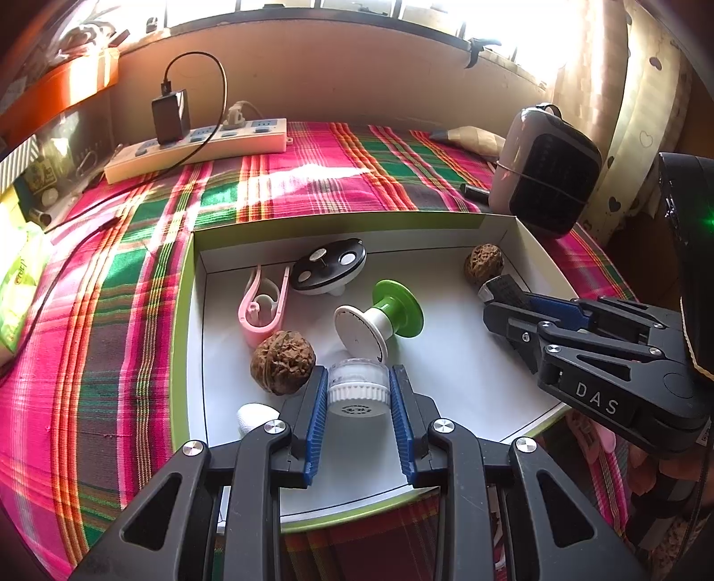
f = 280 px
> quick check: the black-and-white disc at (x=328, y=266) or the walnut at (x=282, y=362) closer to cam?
walnut
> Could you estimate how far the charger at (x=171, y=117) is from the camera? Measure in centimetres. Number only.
21.4
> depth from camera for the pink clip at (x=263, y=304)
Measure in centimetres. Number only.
13.3
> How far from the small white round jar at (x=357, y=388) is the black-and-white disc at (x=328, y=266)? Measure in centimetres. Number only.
6.8
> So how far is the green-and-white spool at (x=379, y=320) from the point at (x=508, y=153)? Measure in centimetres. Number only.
21.8
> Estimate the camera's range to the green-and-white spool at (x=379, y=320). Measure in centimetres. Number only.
12.4
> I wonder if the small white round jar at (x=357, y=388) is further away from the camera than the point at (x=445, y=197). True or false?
False
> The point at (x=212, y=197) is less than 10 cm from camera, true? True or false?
False
